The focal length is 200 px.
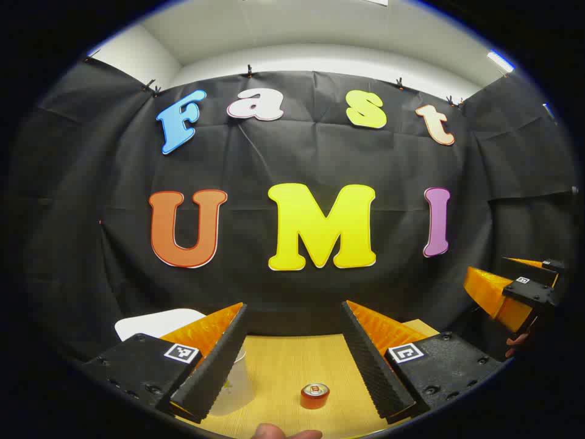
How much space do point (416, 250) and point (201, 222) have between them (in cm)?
70.3

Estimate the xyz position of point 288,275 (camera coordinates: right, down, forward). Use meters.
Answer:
(-0.012, 0.181, 0.537)

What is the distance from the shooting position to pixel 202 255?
1.761 feet

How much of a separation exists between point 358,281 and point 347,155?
1.519 ft

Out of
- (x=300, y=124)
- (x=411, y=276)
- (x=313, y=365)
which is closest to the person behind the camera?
(x=313, y=365)

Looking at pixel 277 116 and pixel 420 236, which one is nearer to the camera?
pixel 420 236

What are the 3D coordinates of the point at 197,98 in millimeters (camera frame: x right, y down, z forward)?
(-421, -601, 618)

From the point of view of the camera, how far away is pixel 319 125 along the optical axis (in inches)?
24.24

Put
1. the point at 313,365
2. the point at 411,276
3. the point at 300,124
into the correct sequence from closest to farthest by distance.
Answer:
the point at 313,365 < the point at 411,276 < the point at 300,124

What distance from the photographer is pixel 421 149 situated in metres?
0.591

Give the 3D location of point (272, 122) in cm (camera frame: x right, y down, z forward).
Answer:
(-7.3, -39.3, 61.4)

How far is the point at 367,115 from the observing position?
62.5 centimetres

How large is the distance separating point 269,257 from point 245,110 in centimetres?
61.0

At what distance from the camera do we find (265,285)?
1.750 feet

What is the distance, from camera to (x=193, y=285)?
52.5cm

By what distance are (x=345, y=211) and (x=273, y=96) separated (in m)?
0.585

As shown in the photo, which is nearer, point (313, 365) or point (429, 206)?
point (313, 365)

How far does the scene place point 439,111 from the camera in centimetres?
58.2

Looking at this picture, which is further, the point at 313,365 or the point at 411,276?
the point at 411,276

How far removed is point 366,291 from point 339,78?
986mm

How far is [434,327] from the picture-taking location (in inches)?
20.96

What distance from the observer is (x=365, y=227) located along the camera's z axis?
0.560 m

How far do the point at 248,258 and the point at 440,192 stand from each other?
715 millimetres
